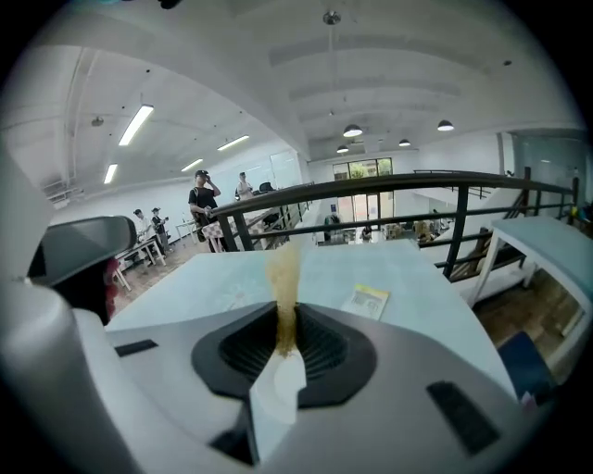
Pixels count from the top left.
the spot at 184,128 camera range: 248 cm
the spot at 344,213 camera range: 600 cm
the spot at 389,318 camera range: 23 cm
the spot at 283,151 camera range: 415 cm
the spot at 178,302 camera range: 41 cm
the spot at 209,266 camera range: 64 cm
